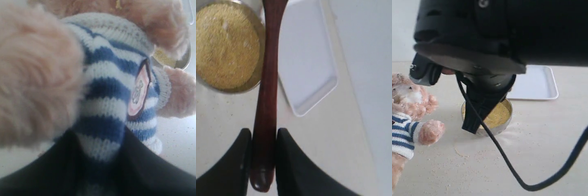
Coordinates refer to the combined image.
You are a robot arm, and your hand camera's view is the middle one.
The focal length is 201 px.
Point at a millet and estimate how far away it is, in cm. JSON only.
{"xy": [222, 44], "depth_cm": 30.4}
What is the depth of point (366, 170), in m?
0.72
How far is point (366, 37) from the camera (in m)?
0.50
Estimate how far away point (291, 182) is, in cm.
6.9
